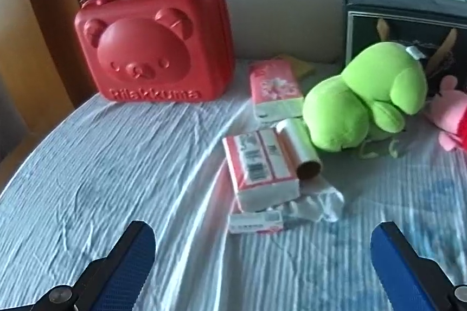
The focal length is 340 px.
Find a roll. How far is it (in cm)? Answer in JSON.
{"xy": [292, 130], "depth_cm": 50.8}
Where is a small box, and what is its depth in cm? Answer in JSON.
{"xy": [265, 181], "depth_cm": 43.0}
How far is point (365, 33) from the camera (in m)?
0.562
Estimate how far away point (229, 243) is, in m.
0.424
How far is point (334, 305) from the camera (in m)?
0.348
